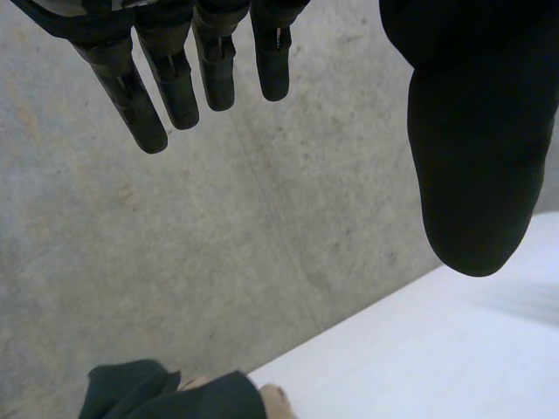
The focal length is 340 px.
1. Check if point (383, 37) is closer to camera than point (399, 315). (yes/no)
no
2. distance camera point (390, 388)
Round it.
45 cm
3. Please give distance of point (399, 315) from point (172, 356). Round it.
43 cm
4. Find the distance between point (390, 388) and point (311, 140). Round it.
48 cm
5. From the camera, how far is point (307, 325)? Round it.
71 cm
6. Point (311, 140) closer than point (172, 356)? (yes/no)
no
